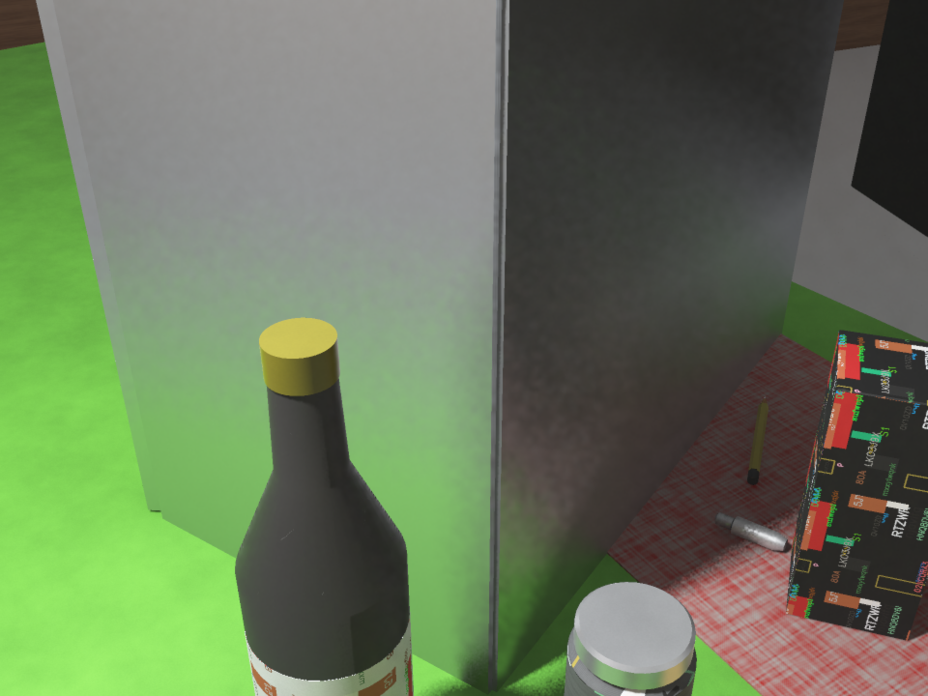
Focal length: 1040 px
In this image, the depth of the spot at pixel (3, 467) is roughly 81.2 centimeters.
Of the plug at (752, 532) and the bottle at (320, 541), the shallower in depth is the bottle.
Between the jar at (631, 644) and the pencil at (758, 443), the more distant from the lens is the pencil.
